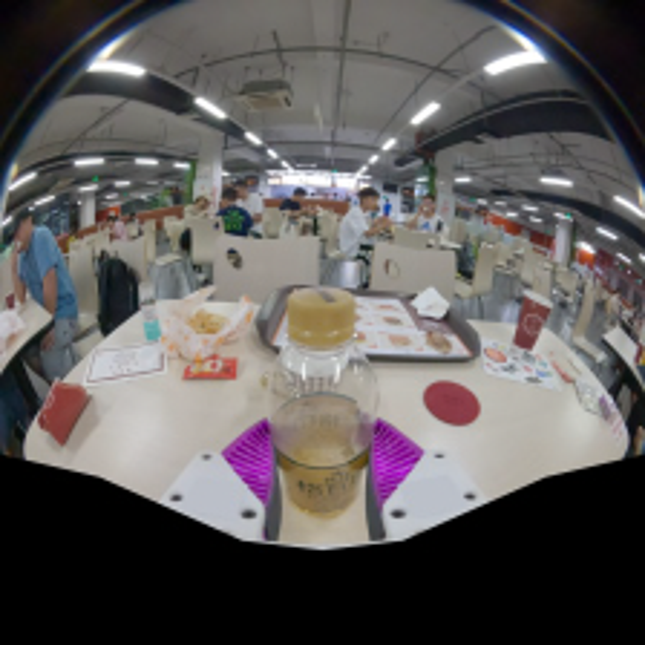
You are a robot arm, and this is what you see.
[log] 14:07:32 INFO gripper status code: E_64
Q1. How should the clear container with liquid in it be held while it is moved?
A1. upright, with a gentle grip

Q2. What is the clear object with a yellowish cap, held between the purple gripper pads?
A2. a bottle

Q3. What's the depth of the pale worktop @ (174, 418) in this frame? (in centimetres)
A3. 24.4

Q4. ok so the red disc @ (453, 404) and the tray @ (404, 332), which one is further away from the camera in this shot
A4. tray

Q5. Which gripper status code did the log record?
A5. E_64

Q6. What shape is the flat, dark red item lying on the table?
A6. round

